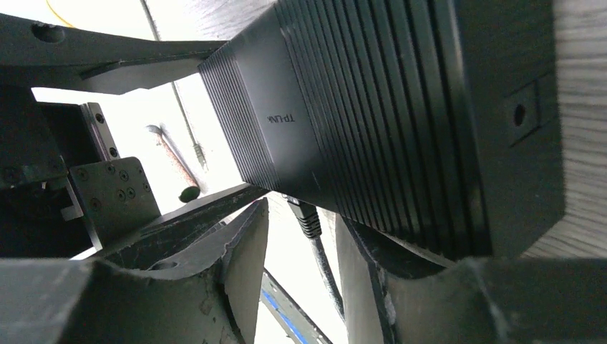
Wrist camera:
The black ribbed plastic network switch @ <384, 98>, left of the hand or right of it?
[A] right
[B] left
[A]
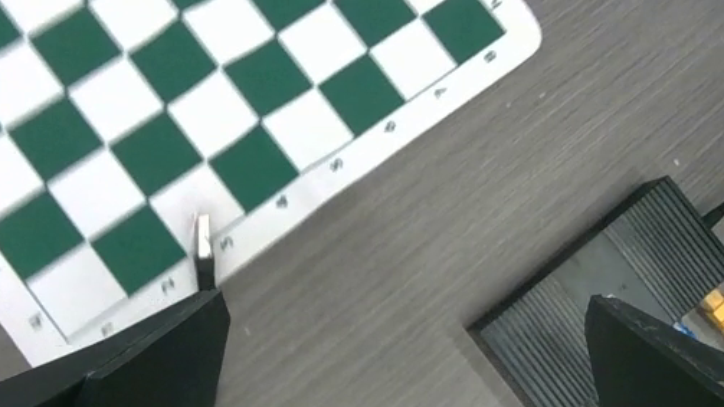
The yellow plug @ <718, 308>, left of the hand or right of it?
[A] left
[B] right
[B]
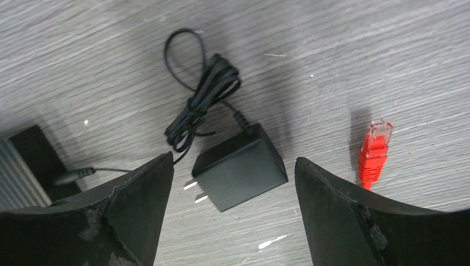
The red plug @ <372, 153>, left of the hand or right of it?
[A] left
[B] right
[B]
